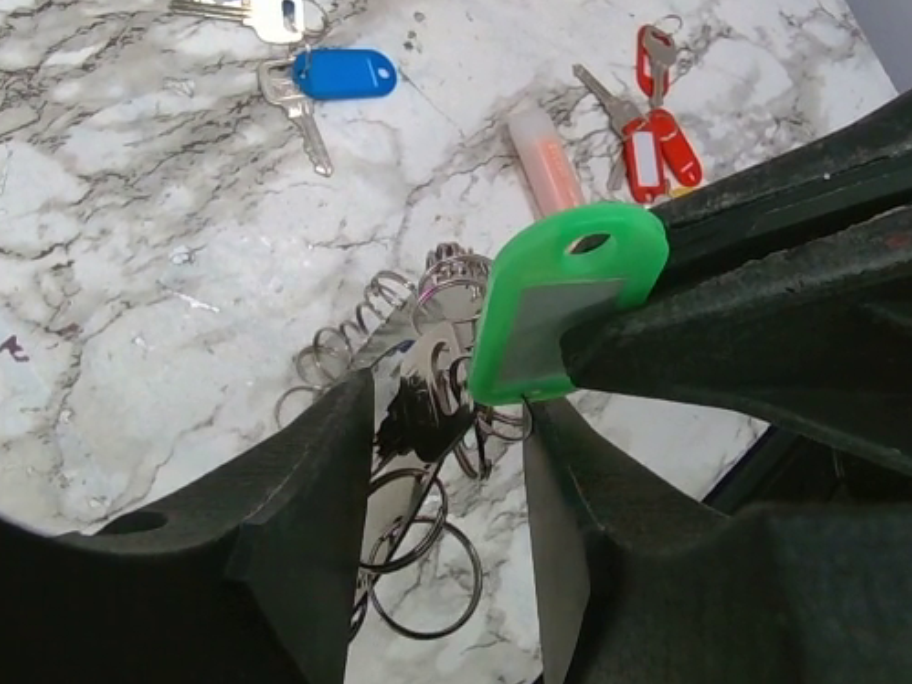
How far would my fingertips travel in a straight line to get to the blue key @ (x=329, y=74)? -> The fingertips are 7.9 inches from the blue key @ (x=329, y=74).
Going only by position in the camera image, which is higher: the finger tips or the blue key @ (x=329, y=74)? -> In the camera image, the blue key @ (x=329, y=74) appears higher than the finger tips.
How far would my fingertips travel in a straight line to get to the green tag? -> The fingertips are 2.8 inches from the green tag.
